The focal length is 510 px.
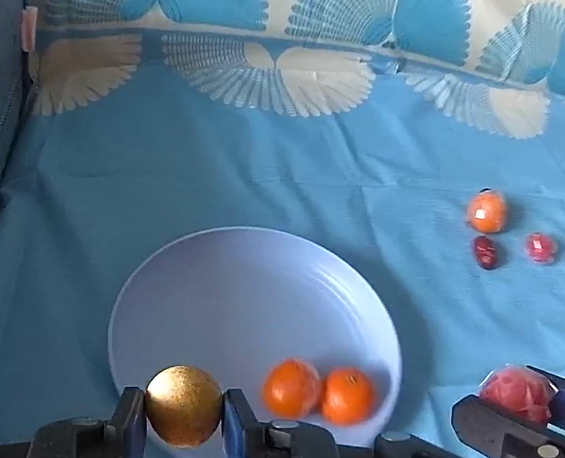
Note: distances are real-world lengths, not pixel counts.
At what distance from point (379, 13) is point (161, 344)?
1.688ft

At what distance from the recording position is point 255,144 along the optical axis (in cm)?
51.3

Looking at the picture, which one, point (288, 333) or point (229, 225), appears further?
point (229, 225)

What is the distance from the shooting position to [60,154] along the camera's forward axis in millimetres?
455

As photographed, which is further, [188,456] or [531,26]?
[531,26]

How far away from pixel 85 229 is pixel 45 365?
12.9cm

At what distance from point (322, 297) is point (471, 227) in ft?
0.652

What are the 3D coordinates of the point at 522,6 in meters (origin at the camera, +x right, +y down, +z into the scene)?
(0.369, -0.332, 0.649)

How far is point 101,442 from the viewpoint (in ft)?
0.307

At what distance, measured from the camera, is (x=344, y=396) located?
0.307 metres

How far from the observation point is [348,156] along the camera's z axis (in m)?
0.527

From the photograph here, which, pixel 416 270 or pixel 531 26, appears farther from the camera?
pixel 531 26

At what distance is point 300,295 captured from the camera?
38.1 centimetres

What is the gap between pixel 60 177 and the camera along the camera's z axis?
0.431 m

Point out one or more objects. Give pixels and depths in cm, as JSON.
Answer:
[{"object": "small wrapped red fruit", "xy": [541, 247], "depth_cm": 45.9}, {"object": "dark red wrinkled oval date", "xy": [485, 253], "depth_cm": 45.1}, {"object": "wrapped orange fruit", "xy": [487, 210], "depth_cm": 47.2}, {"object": "pale lavender round plate", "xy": [200, 286], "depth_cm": 36.5}]

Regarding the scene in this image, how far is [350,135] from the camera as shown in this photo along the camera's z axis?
21.77 inches

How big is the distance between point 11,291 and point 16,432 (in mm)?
116

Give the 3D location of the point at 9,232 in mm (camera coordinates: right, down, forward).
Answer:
(-221, 0, 374)
